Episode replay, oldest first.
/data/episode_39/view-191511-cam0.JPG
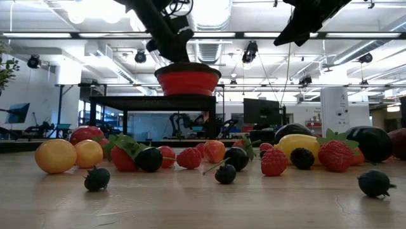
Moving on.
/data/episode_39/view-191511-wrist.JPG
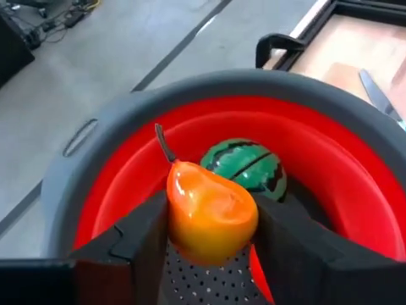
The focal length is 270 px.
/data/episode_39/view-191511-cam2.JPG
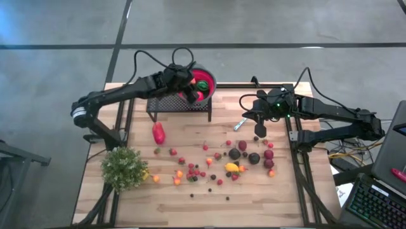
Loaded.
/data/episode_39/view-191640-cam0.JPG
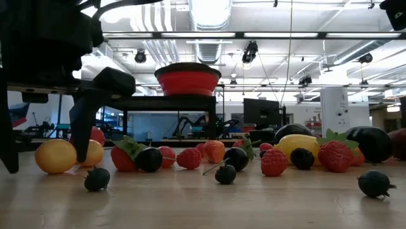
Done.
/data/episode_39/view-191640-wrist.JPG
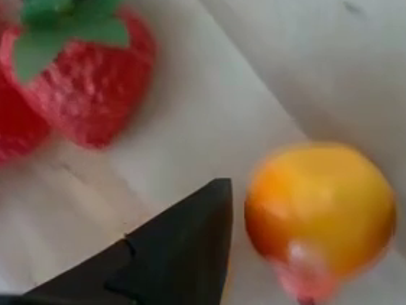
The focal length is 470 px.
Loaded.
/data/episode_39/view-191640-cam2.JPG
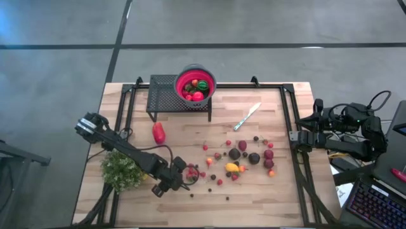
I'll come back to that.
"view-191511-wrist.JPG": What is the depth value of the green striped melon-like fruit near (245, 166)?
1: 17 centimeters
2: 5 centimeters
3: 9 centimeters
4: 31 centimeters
1: 17 centimeters
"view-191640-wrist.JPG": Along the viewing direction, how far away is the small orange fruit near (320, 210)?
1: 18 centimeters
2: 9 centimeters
2: 9 centimeters
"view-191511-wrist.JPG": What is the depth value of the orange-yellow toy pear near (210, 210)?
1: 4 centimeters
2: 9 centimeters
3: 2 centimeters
2: 9 centimeters
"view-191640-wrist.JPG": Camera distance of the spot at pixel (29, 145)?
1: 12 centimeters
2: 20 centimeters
1: 12 centimeters
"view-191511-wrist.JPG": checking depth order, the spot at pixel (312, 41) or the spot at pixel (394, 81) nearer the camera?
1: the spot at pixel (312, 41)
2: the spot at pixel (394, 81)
2: the spot at pixel (394, 81)
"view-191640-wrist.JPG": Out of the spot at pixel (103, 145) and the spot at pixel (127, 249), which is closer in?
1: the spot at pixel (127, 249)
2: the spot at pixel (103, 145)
1: the spot at pixel (127, 249)
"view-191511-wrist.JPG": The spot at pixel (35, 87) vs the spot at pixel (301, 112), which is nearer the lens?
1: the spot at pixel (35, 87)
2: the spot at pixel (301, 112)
2: the spot at pixel (301, 112)
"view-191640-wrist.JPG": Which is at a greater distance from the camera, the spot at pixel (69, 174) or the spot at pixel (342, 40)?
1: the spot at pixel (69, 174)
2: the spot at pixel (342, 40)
1: the spot at pixel (69, 174)
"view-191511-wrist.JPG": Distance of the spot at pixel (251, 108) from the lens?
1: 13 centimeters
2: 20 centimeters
2: 20 centimeters
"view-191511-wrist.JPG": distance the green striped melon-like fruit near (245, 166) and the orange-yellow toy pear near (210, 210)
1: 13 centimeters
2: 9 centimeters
2: 9 centimeters
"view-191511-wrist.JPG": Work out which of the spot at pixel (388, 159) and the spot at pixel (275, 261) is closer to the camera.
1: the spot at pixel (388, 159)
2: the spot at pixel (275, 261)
2: the spot at pixel (275, 261)
